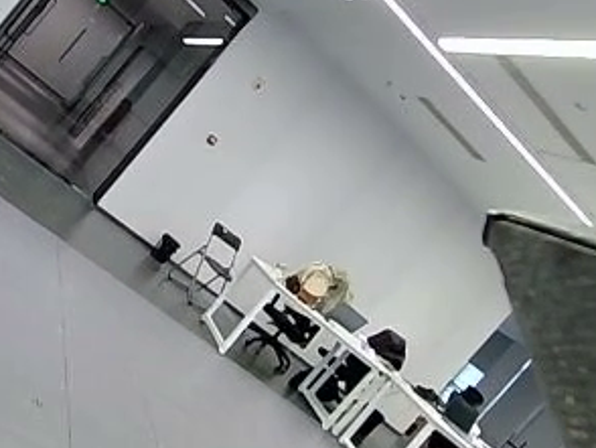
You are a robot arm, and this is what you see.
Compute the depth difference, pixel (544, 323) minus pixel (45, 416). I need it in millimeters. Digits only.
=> -1809
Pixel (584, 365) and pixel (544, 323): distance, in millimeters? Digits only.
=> 9
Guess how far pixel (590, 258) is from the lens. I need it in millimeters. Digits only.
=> 77
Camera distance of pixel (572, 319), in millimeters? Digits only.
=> 82
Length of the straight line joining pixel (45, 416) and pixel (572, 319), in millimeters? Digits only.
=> 2092
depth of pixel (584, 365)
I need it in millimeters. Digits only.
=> 81
